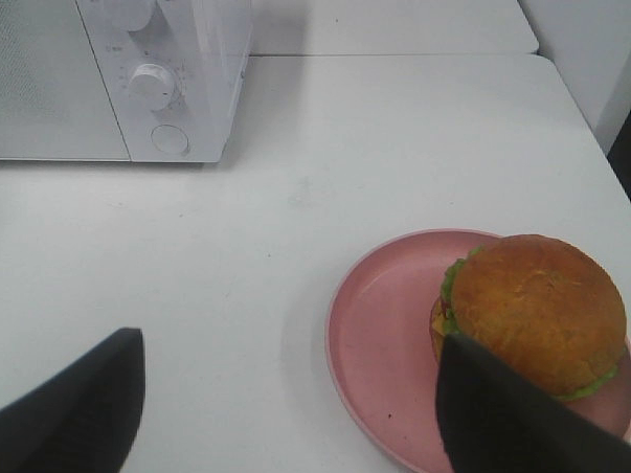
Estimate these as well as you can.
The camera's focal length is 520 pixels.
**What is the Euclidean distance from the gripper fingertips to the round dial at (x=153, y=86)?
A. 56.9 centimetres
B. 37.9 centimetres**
B.

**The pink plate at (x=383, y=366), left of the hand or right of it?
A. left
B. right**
B.

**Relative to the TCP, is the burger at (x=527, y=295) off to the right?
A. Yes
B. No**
A.

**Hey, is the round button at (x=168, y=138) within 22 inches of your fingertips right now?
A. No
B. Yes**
B.

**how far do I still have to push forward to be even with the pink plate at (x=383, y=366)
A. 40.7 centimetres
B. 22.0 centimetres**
B.

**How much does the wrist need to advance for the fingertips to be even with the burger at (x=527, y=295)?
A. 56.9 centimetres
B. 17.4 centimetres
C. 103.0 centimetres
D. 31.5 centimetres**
B.

